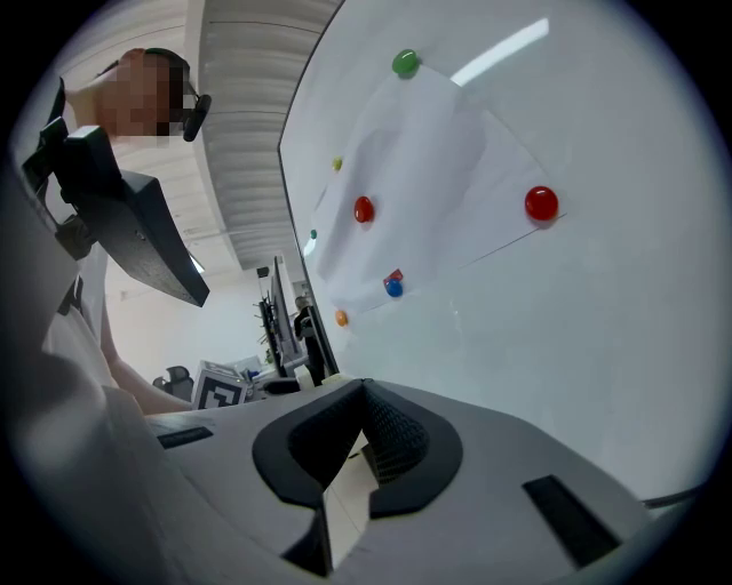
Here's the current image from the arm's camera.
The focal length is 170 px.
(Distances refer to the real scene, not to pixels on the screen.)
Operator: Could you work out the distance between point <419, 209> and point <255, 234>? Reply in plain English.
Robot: The segment joining point <419, 209> and point <255, 234> has a length of 3.17 metres.
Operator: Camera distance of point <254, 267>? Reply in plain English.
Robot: Point <254, 267> sits 3.15 metres from the camera.
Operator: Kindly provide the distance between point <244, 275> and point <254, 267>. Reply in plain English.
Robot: distance from point <244, 275> to point <254, 267> is roughly 0.27 metres
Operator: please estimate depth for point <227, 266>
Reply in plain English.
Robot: The camera is separated from point <227, 266> by 2.81 metres.
